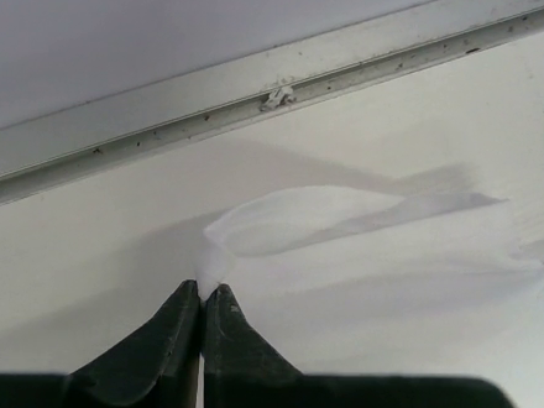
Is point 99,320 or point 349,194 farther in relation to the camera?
point 349,194

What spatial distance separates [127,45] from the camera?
21.0cm

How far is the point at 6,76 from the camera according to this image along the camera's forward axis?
0.641 feet

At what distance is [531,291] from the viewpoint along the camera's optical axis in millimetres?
218

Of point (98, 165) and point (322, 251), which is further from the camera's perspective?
point (98, 165)

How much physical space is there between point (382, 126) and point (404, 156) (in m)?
0.016

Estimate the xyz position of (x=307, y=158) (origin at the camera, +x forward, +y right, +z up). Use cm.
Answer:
(21.5, 1.5, 1.9)

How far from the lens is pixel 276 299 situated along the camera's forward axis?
0.189m

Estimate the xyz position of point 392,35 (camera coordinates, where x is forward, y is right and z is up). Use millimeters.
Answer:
(247, 58, 81)

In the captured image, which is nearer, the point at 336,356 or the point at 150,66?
the point at 336,356

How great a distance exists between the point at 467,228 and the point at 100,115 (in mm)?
168

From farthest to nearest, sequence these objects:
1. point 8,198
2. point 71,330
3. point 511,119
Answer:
point 511,119 → point 8,198 → point 71,330

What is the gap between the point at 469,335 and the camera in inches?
8.25

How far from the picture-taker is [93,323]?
7.23 inches

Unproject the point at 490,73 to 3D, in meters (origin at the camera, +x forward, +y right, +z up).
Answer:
(0.240, 0.101, 0.060)

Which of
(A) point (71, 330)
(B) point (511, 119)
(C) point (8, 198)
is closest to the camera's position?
(A) point (71, 330)

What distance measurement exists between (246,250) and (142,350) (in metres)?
0.104

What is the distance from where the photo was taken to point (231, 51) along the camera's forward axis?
0.758ft

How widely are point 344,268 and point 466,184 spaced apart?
74 millimetres

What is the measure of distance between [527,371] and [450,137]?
107mm

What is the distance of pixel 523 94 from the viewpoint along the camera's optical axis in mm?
241

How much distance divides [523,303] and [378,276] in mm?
69

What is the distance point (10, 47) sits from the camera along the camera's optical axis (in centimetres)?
19.1
